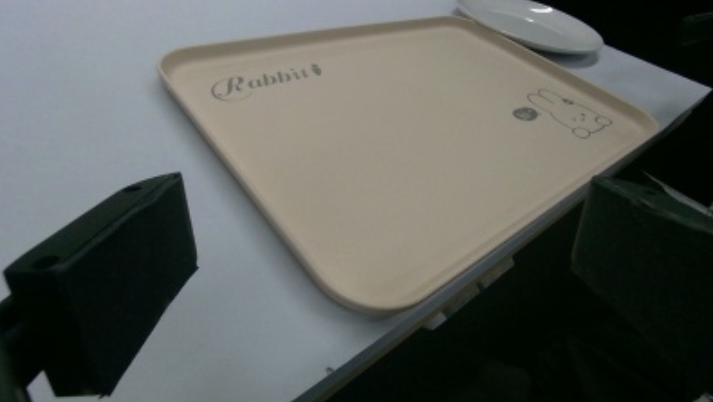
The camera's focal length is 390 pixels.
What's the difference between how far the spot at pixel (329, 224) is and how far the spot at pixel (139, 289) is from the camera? 5.6 inches
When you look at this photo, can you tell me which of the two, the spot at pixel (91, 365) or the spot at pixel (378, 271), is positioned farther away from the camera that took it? The spot at pixel (378, 271)
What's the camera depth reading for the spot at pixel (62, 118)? 9.5 inches
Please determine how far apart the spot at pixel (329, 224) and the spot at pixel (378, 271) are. 1.5 inches
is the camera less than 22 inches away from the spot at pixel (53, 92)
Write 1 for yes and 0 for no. 1
